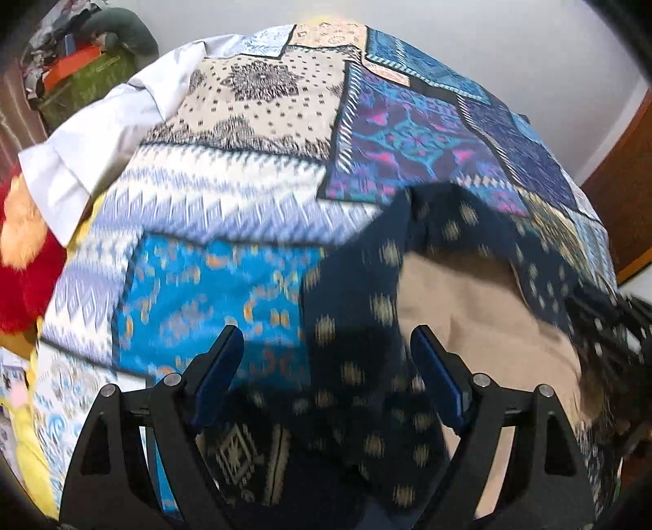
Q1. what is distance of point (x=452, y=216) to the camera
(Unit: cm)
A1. 14.7

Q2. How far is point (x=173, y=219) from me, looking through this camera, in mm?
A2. 175

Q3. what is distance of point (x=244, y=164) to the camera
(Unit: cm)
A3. 22.0

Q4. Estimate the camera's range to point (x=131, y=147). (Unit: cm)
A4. 22.6

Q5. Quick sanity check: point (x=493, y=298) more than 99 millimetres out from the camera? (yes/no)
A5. yes

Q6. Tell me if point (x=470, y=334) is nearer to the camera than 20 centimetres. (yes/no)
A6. yes

